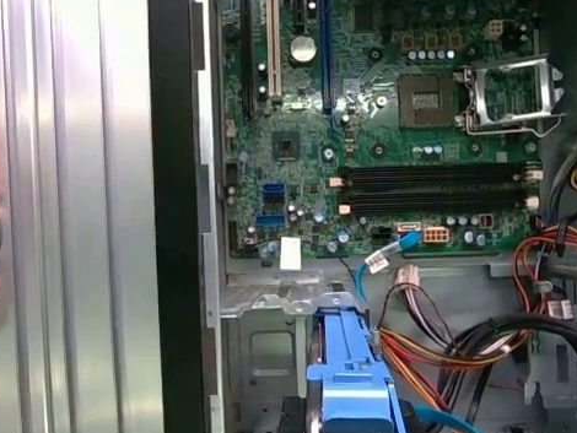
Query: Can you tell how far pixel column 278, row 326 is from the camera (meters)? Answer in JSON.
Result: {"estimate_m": 0.394}
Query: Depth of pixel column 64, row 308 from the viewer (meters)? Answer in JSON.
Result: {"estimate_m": 0.406}
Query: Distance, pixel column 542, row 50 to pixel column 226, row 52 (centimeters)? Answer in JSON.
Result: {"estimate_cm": 24.9}
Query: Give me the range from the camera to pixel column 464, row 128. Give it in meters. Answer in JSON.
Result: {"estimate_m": 0.375}
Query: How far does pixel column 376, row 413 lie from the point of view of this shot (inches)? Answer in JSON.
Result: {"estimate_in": 4.7}
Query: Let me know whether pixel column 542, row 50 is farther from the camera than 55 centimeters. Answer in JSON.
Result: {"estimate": false}
